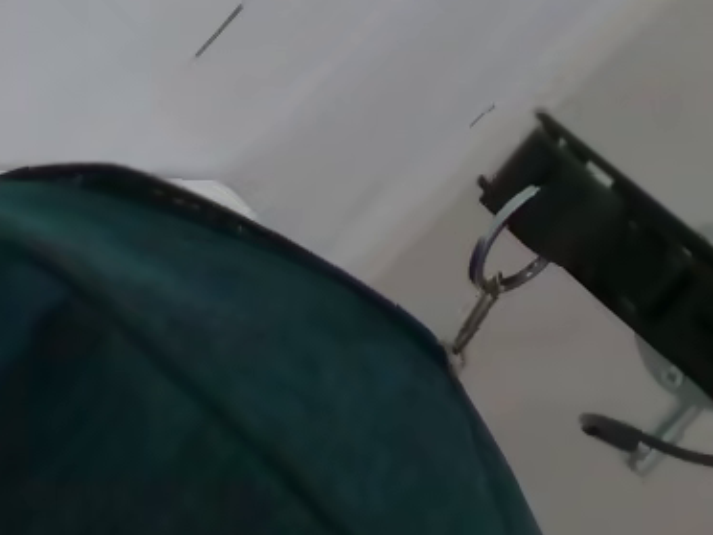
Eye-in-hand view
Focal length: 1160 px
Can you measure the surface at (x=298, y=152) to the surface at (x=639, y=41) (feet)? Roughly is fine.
3
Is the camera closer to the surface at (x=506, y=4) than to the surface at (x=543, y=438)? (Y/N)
Y
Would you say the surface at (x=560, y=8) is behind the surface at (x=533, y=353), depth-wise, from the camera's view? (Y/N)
N
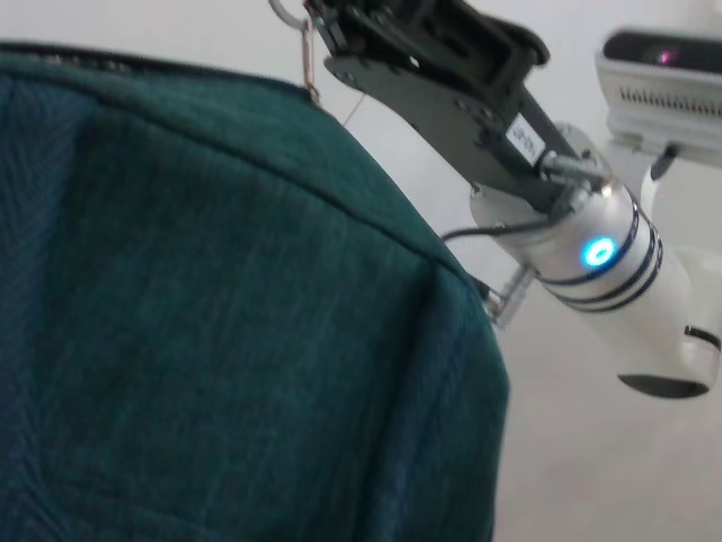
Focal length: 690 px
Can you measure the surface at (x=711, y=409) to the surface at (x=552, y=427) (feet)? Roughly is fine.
1
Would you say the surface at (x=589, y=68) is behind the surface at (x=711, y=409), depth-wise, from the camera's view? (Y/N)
N
